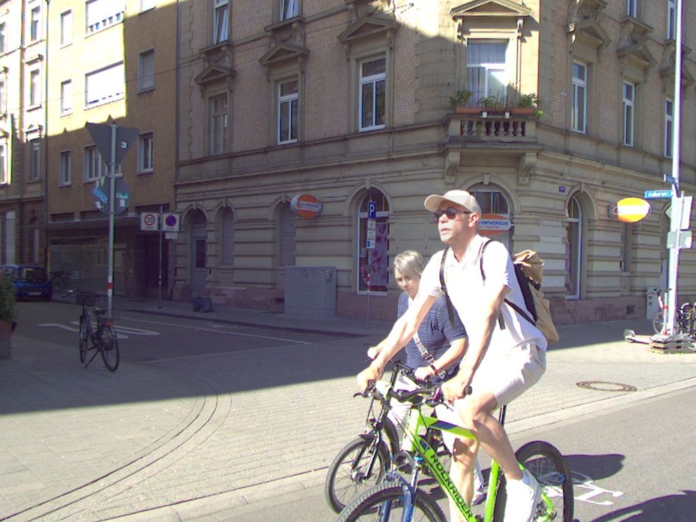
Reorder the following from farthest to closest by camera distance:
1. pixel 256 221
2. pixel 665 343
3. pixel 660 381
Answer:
pixel 256 221
pixel 665 343
pixel 660 381

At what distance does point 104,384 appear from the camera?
8.29 meters

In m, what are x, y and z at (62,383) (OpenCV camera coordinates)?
(-3.66, 1.51, 8.24)

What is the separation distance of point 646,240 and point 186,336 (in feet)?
49.6

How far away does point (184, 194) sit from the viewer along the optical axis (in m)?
24.7

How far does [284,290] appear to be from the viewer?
824 inches

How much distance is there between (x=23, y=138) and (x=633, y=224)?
95.6 ft

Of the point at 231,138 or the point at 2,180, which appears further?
the point at 2,180

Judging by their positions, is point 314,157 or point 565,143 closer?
point 565,143

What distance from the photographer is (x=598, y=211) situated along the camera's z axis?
19.5m

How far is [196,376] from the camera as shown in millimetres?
9424

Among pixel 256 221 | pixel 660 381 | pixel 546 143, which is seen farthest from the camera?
pixel 256 221

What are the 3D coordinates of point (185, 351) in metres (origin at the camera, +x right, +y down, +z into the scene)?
(-3.07, 1.65, 12.17)

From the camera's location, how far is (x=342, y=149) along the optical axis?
19625mm

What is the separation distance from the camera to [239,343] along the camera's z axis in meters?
13.3

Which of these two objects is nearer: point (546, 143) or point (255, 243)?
point (546, 143)

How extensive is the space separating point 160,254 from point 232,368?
17562 mm

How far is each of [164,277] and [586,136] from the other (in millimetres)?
16663

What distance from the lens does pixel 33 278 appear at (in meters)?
25.6

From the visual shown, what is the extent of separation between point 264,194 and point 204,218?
3851 millimetres

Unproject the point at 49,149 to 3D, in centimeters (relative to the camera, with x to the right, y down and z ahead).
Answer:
(-1467, -525, 3170)

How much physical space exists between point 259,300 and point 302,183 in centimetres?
410

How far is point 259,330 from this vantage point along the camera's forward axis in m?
16.3
